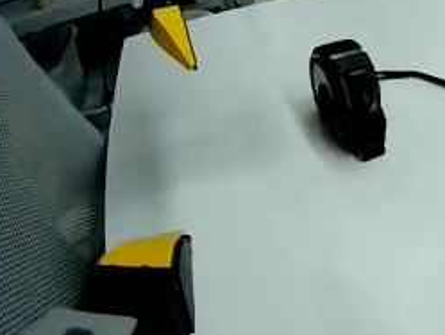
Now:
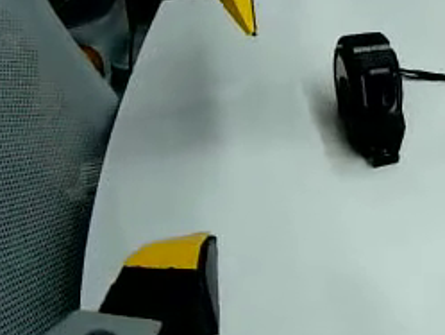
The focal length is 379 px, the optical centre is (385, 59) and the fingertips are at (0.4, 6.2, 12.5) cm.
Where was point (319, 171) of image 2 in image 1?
[308, 174]
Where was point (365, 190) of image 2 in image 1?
[354, 189]
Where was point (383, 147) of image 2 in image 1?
[370, 141]
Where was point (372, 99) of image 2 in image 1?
[355, 99]
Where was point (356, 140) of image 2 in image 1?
[343, 139]
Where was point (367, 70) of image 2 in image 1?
[346, 73]
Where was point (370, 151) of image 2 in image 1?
[359, 146]
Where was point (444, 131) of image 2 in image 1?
[420, 124]
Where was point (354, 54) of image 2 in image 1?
[332, 61]
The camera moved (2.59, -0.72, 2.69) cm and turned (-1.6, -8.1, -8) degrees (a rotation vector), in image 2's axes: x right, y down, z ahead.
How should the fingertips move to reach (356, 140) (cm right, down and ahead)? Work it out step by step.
In image 1: (343, 139)
Lens distortion: small
With the camera's turn undone = (343, 139) rotated by (1.6, 8.1, 8) degrees = (387, 125)
Disparity in x = 387 - 356 = 31 px
Pixels from centre = 387 - 385 = 2 px
Depth = (focal length × move right - pixels from centre × move ahead) / disparity = (379 × 2.59 - 2 × 2.69) / 31 = (981.61 - 5.38) / 31 = 976.23 / 31 = 31.5 cm
Right of the camera ≈ -2.4 cm
Down from the camera ≈ 6.9 cm
Offset = (right, down, depth) - fingertips = (-2.4, 6.9, 31.5) - (0.4, 6.2, 12.5) = (-2.8, 0.7, 19.0) cm
If I closed now, would that point be between the fingertips? no
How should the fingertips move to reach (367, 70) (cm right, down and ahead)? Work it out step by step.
In image 1: (346, 73)
Lens distortion: small
With the camera's turn undone = (346, 73) rotated by (1.6, 8.1, 8) degrees = (399, 61)
Disparity in x = 399 - 367 = 32 px
Pixels from centre = 399 - 385 = 14 px
Depth = (focal length × move right - pixels from centre × move ahead) / disparity = (379 × 2.59 - 14 × 2.69) / 32 = (981.61 - 37.66) / 32 = 943.95 / 32 = 29.5 cm
Right of the camera = (x - centre x) × depth / focal length = (367 - 385) × 29.5 / 379 = -1.4 cm
Down from the camera = (y - centre y) × depth / focal length = (70 - 59) × 29.5 / 379 = 0.9 cm
Offset = (right, down, depth) - fingertips = (-1.4, 0.9, 29.5) - (0.4, 6.2, 12.5) = (-1.8, -5.3, 17.0) cm
If I closed now, would that point be between the fingertips? no
